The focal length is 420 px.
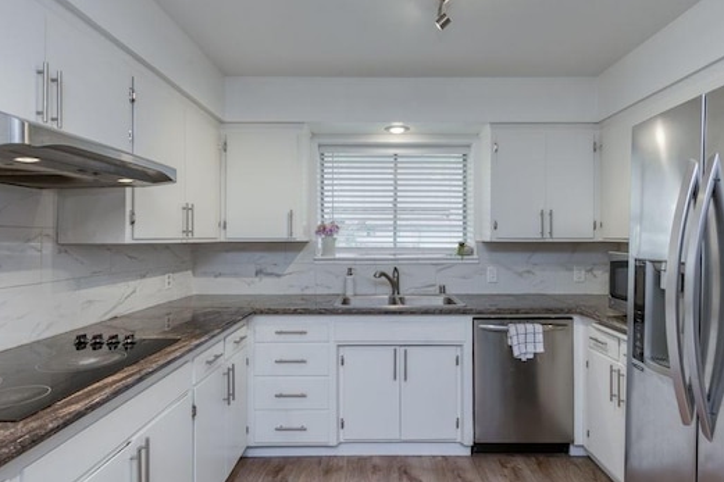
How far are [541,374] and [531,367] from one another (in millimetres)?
76

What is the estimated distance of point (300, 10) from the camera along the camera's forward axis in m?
2.05

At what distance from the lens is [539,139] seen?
113 inches

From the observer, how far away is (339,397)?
101 inches

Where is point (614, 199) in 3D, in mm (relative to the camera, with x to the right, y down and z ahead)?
(1638, -270, 2632)

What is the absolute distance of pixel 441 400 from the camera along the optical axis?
8.34 ft

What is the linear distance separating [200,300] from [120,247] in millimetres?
730

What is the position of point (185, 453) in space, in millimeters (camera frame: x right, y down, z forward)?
(-715, 865, 1725)

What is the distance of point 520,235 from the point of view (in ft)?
9.36

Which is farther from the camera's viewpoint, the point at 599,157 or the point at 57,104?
the point at 599,157

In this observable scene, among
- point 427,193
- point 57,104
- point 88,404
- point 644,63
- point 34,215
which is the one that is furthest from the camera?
point 427,193

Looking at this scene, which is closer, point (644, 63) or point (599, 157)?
point (644, 63)

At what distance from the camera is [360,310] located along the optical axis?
99.7 inches

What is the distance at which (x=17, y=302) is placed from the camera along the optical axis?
168cm

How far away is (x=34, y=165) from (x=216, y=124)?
1.58 metres

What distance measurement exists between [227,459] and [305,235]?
145 centimetres

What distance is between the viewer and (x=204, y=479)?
193cm

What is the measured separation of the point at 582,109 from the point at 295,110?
78.4 inches

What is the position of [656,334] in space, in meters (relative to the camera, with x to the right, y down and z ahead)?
(1.05, 0.33, 1.44)

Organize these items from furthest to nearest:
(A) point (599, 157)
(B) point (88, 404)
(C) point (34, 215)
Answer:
(A) point (599, 157) → (C) point (34, 215) → (B) point (88, 404)

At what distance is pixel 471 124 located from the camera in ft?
9.55

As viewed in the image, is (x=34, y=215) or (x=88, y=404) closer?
(x=88, y=404)

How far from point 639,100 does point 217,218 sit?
2722 millimetres
